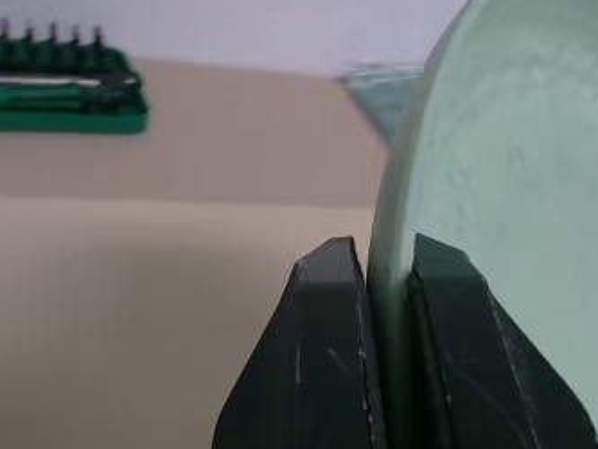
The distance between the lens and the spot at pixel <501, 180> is 5.5in.
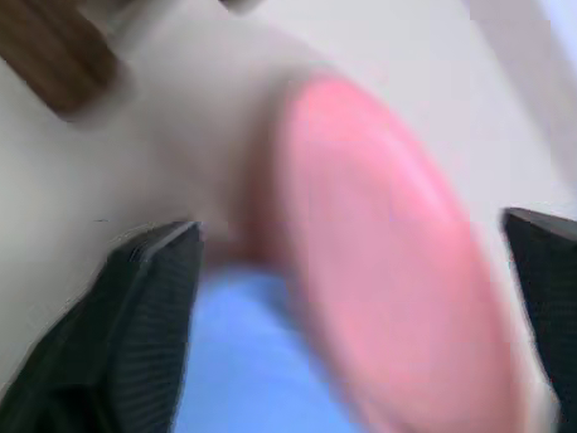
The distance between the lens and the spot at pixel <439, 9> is 17.0in.
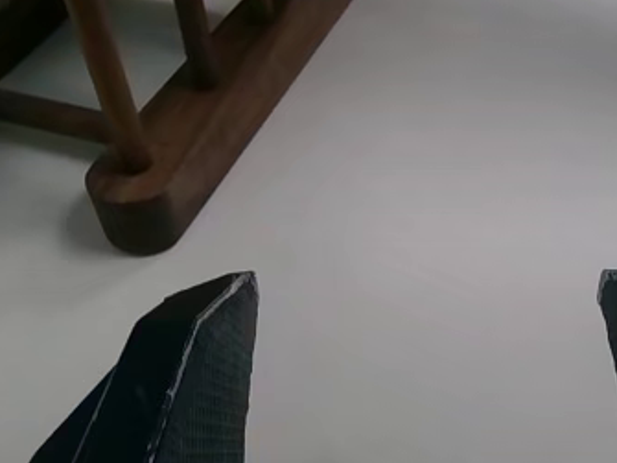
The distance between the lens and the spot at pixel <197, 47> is 8.2in.
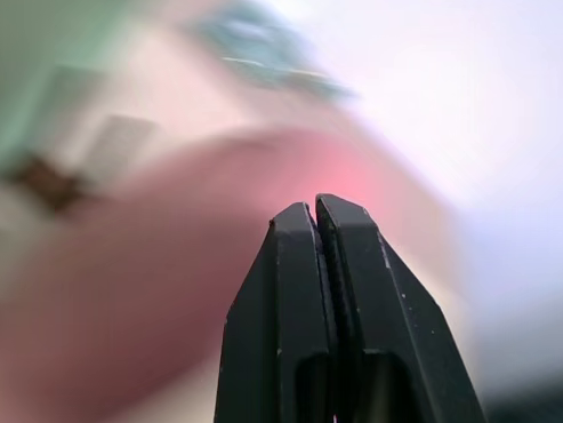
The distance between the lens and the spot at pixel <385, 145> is 27.2in.
